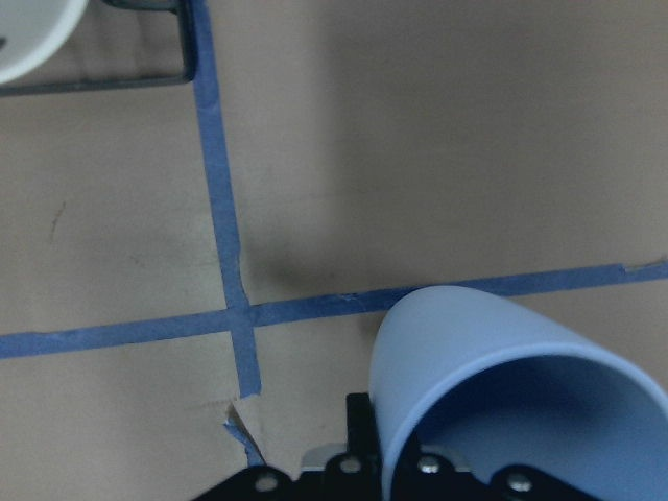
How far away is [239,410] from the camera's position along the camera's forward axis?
225mm

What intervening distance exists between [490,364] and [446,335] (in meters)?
0.02

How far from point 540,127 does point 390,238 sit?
0.08 m

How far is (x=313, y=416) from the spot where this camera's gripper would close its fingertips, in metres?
0.07

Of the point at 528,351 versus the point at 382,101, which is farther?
the point at 382,101

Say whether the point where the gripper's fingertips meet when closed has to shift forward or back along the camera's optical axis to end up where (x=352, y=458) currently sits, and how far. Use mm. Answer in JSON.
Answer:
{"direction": "back", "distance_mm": 45}

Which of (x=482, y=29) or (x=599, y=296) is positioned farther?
(x=599, y=296)

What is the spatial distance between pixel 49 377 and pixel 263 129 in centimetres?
14.6

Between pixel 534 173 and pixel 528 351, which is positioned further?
pixel 534 173

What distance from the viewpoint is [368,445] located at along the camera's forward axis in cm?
12.5

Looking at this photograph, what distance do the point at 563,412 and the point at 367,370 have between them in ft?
0.28

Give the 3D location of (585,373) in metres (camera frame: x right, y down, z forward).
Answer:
(0.090, 0.044, 0.175)

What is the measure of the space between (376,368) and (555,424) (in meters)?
0.07

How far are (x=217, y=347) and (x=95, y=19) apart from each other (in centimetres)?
14.3

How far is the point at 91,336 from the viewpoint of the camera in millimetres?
214

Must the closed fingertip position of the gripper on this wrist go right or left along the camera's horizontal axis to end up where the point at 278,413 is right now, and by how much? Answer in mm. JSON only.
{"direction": "left", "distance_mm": 40}

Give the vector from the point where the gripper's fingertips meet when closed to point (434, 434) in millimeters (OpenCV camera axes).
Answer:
(28, 18, 40)

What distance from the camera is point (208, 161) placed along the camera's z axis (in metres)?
0.20

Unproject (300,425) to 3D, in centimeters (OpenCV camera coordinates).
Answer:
(-1.7, 8.2, 22.9)

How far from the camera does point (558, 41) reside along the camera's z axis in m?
0.20

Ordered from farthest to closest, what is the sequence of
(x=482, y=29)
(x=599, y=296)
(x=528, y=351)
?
(x=599, y=296) → (x=482, y=29) → (x=528, y=351)

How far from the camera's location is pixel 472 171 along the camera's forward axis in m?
0.21

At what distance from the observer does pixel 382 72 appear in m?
0.20

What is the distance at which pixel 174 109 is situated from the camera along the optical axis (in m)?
0.20

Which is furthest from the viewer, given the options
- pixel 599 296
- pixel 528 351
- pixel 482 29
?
pixel 599 296

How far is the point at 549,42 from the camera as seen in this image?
8.02 inches

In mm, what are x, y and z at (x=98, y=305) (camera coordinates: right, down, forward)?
(-104, 23, 211)
